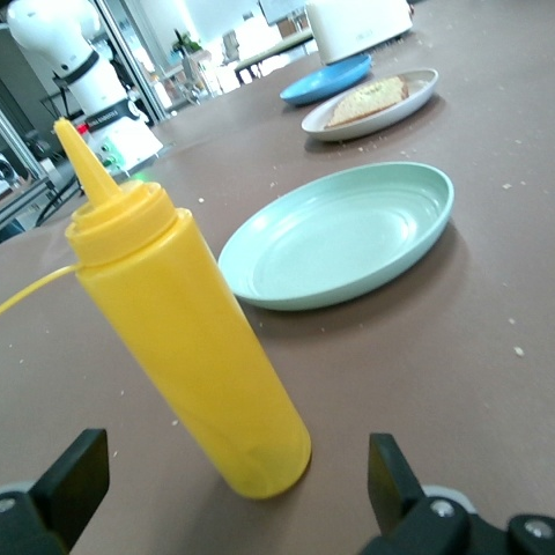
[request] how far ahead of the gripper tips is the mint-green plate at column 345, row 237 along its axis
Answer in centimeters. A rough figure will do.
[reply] 23 cm
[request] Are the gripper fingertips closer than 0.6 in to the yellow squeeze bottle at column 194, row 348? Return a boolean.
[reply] False
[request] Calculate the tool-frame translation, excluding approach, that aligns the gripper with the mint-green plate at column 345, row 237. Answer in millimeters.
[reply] Right by 75 mm / up by 70 mm
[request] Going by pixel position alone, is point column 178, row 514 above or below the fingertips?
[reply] Below
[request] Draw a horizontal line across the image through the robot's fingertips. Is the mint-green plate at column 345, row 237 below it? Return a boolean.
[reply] False
